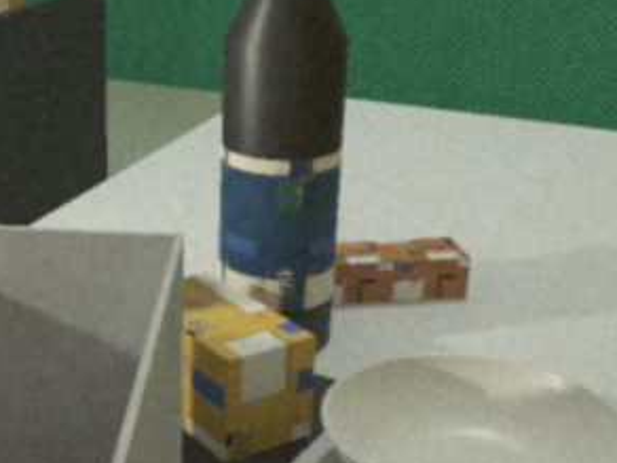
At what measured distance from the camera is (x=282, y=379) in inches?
31.54

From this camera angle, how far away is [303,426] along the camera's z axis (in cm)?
82.7

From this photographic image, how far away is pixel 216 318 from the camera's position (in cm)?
82.5

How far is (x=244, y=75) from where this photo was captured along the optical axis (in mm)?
869

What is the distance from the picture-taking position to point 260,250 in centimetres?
90.6

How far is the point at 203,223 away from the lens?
119.9cm
